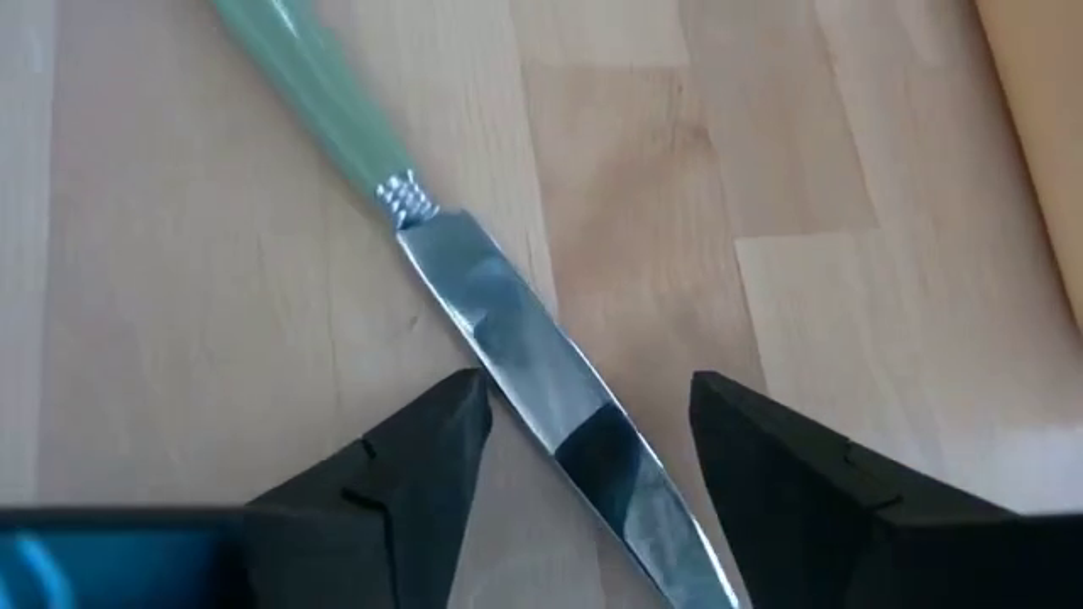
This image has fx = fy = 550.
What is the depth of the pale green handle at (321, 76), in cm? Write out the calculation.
Real size ≈ 1.4 cm
Opposite edges: (287, 102), (346, 59)
Size in the image = √((346 − 287)² + (102 − 59)²) = 73 px
Depth = focal length × real size ÷ size in the image = 550 × 1.4 ÷ 73 = 10.5 cm
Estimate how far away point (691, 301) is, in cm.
11.3
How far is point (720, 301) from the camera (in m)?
0.114
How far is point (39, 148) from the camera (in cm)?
9.1
